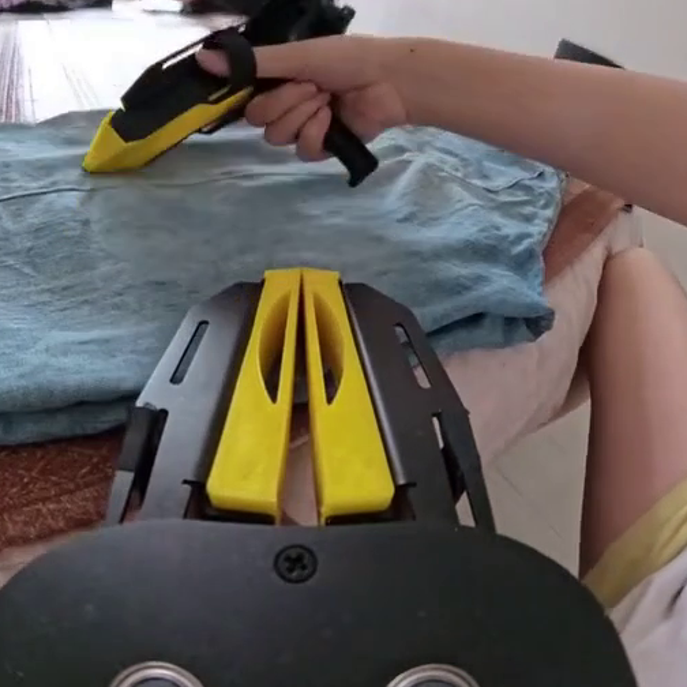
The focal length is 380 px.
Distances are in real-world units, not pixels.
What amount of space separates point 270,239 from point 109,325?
0.184 meters

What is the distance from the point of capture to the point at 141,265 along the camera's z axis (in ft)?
0.929

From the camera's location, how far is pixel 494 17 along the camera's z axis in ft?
9.202

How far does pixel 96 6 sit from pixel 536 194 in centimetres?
224.5

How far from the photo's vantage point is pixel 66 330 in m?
0.217

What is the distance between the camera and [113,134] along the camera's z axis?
0.293 m

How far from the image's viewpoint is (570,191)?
81.5cm

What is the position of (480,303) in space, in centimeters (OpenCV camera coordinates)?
(14.2, -3.8, 39.3)

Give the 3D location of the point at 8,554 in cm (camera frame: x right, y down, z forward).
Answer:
(-17.0, 12.3, 14.4)

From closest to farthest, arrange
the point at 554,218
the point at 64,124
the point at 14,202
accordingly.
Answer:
the point at 14,202 < the point at 64,124 < the point at 554,218

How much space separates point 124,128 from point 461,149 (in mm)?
693

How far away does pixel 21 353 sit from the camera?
0.184 metres

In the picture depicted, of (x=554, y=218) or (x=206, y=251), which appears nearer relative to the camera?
(x=206, y=251)

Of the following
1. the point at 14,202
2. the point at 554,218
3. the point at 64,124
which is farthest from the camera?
the point at 554,218

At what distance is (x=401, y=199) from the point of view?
527 mm

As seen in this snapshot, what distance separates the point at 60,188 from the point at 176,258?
15.2 centimetres

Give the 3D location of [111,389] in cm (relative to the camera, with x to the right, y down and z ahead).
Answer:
(-13.3, 3.1, 20.2)

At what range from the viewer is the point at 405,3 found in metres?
3.228

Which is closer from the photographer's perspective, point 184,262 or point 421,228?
point 184,262

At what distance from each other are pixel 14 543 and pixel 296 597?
20.4cm

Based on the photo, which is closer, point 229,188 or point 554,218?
point 229,188

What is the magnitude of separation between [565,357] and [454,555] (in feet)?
2.087

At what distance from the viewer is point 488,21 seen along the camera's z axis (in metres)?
2.856
